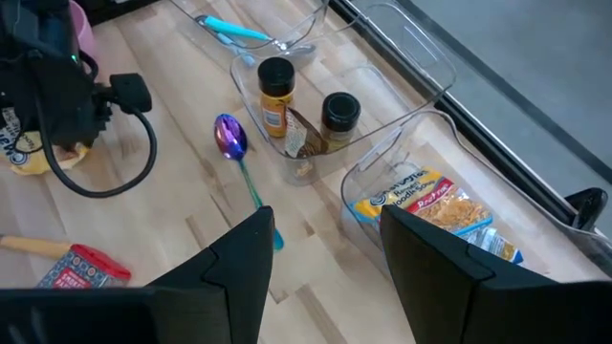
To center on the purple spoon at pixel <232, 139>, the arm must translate left.
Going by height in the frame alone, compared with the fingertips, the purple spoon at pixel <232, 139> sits higher.
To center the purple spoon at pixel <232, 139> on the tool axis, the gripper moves 11.0cm to the left and 5.6cm down.
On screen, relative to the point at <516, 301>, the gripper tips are higher.
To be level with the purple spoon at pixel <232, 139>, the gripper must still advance 32.1cm.
